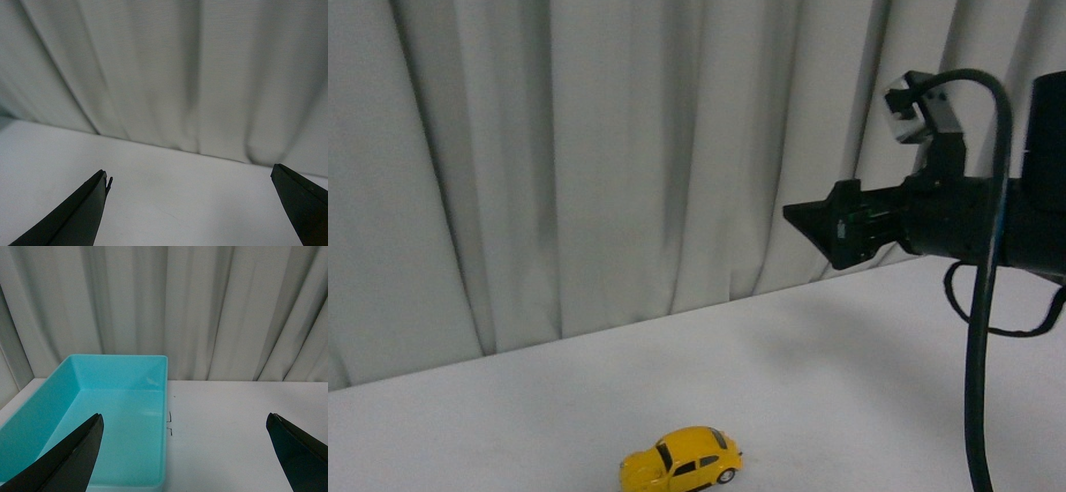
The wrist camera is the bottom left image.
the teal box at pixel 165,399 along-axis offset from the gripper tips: 23 centimetres
